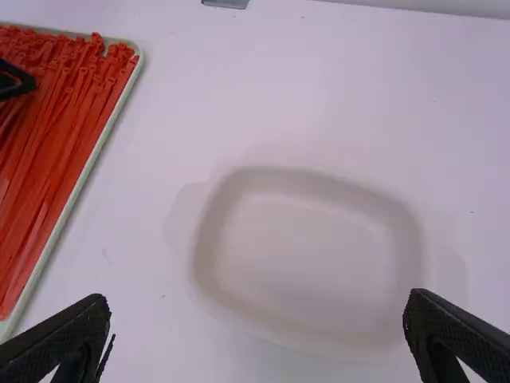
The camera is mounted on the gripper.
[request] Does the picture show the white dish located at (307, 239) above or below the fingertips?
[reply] above
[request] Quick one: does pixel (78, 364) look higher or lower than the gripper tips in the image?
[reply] lower
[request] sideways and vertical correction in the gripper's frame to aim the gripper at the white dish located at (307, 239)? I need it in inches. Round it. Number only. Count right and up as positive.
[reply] [2, -4]
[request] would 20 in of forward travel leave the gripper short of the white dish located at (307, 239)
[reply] no
